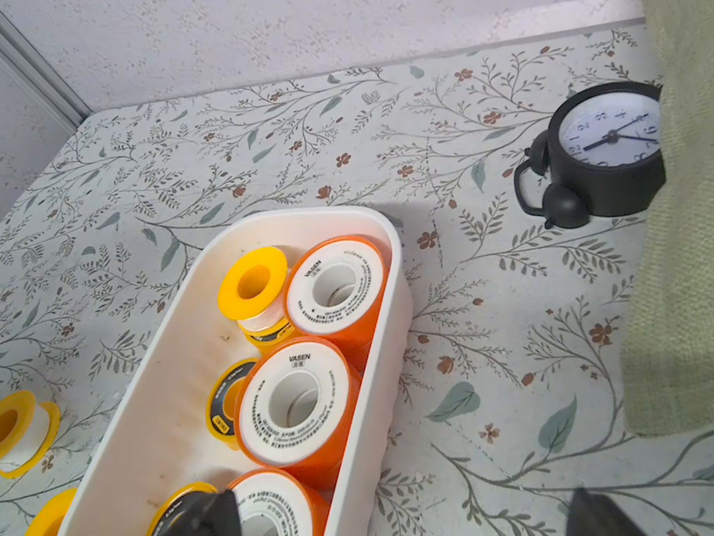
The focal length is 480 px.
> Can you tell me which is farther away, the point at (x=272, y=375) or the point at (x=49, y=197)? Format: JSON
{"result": "point at (x=49, y=197)"}
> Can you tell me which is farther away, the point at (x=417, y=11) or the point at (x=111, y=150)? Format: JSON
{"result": "point at (x=111, y=150)"}
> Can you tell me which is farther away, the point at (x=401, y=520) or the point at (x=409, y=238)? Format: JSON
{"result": "point at (x=409, y=238)"}
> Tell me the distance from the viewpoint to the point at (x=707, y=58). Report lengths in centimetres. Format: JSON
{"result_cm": 22.2}
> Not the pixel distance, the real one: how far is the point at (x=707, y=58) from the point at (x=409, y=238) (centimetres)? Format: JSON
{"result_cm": 22.0}
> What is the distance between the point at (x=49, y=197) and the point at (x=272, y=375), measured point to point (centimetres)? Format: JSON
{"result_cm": 53.8}
